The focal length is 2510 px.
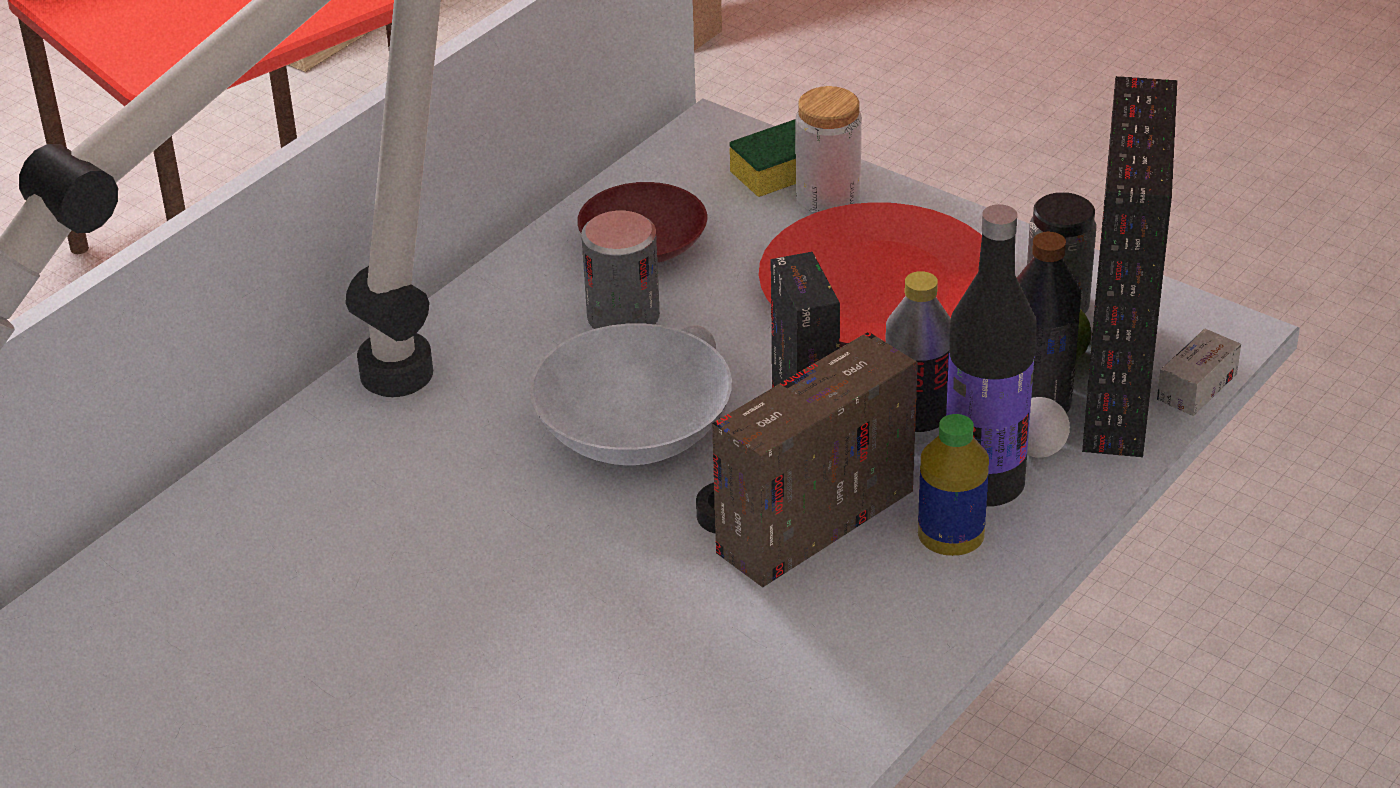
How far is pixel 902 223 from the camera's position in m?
2.651

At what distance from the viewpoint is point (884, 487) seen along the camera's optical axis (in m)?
2.296

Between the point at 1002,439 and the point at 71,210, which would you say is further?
the point at 1002,439

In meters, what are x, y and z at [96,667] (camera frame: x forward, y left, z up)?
(2.181, 0.524, -0.238)

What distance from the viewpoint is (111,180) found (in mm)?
2034

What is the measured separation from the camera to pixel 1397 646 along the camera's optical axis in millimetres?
3113

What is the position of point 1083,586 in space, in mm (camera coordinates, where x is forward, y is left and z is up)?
(3212, -491, -246)

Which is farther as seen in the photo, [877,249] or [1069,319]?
[877,249]

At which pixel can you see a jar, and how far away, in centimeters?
(828, 148), 262.7 centimeters

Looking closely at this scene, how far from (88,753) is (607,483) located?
1.771ft

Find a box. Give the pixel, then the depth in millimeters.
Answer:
(1198, 372), 2398 millimeters

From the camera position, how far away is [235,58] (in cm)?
210.5

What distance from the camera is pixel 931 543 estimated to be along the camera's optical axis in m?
2.264

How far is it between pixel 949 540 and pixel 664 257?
1.658 ft

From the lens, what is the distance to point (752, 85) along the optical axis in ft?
13.684

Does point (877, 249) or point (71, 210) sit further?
point (877, 249)

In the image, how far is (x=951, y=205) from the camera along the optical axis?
269.4 centimetres

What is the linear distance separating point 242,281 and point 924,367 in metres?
0.647

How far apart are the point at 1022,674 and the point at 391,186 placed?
1145 mm
